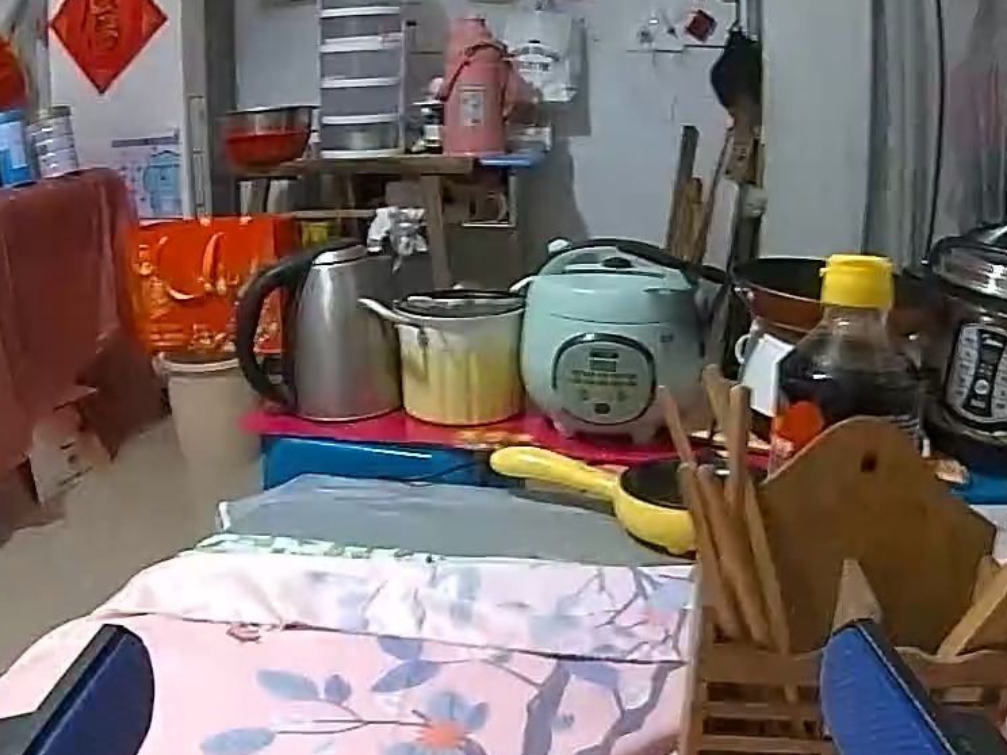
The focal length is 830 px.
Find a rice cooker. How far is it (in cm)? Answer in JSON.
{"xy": [609, 322], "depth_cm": 91.3}
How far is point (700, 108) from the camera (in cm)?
227.9
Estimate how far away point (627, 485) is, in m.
0.74
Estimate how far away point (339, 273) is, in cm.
102.2
